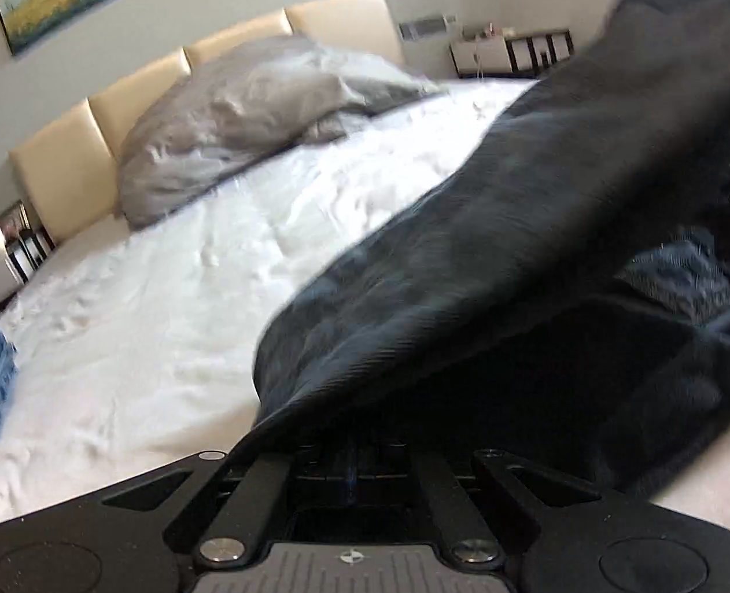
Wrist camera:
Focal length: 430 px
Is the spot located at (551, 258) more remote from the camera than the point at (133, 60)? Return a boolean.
false

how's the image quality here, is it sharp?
it's a bit soft and blurry, with bright light washing out parts of the bed.

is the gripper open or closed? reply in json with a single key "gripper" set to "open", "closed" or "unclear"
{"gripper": "closed"}

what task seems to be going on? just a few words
handling or folding clothes on a bed

